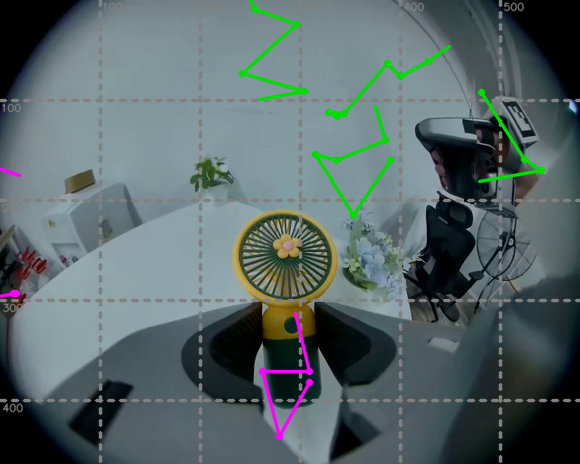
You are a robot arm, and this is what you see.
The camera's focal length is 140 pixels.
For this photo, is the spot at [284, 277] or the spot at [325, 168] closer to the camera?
The spot at [284, 277].
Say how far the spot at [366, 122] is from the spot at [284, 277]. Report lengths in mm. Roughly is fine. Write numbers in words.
Seven hundred forty-five millimetres.
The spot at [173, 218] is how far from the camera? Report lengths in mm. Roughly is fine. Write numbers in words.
Three hundred twenty-one millimetres.
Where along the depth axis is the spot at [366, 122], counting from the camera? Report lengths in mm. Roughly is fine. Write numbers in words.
Four hundred seventy-four millimetres.
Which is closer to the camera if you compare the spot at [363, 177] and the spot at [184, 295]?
The spot at [184, 295].
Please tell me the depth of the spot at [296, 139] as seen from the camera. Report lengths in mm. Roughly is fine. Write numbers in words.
Four hundred seventy millimetres.
